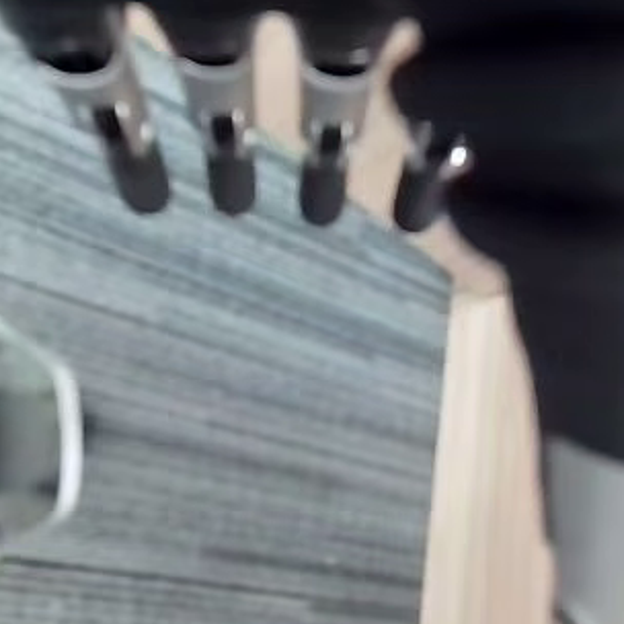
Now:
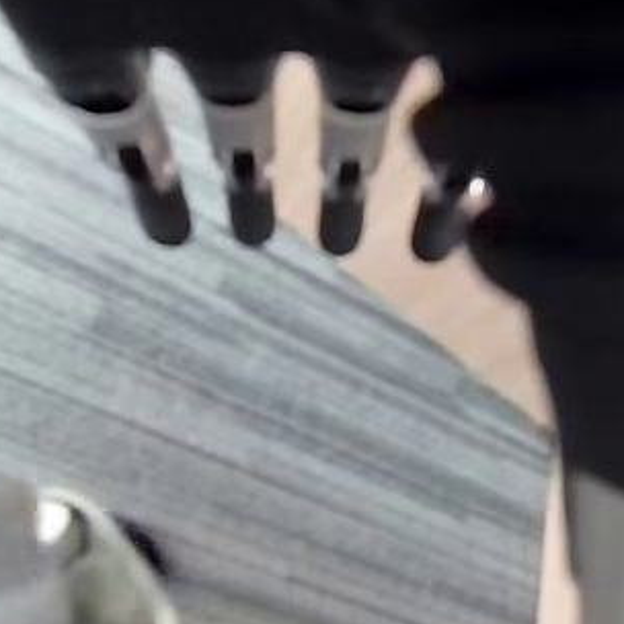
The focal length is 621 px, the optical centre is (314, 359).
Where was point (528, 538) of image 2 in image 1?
[431, 372]
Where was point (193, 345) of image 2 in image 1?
[88, 202]
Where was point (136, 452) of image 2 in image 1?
[41, 314]
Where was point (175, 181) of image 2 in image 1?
moved
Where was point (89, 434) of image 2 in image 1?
out of view
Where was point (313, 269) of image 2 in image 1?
hidden
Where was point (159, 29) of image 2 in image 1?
on the gripper
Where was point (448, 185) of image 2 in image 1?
on the gripper
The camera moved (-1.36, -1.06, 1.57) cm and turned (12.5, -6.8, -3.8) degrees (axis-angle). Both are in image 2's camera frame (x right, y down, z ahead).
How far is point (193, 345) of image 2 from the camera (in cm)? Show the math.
In image 1: (88, 202)
Lens distortion: small
With the camera's turn undone = (88, 202) rotated by (-12.5, 6.8, 3.8) degrees = (180, 332)
Parallax in x = 180 - 193 = -13 px
Pixels from centre = 180 - 314 = -134 px
Depth = (focal length * move right - pixels from centre * move ahead) / parallax = (621 * (-1.36) - (-134) * 1.57) / (-13) = (-844.56 - (-210.38)) / (-13) = -634.18 / (-13) = 48.8 cm
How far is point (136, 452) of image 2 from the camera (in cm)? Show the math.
In image 1: (41, 314)
Lens distortion: small
With the camera's turn undone = (41, 314) rotated by (-12.5, 6.8, 3.8) degrees = (123, 434)
Parallax in y = 434 - 452 = -18 px
Pixels from centre = 434 - 359 = 75 px
Depth = (focal length * move down - pixels from centre * move ahead) / parallax = (621 * (-1.06) - 75 * 1.57) / (-18) = (-658.26 - 117.75) / (-18) = -776.01 / (-18) = 43.1 cm
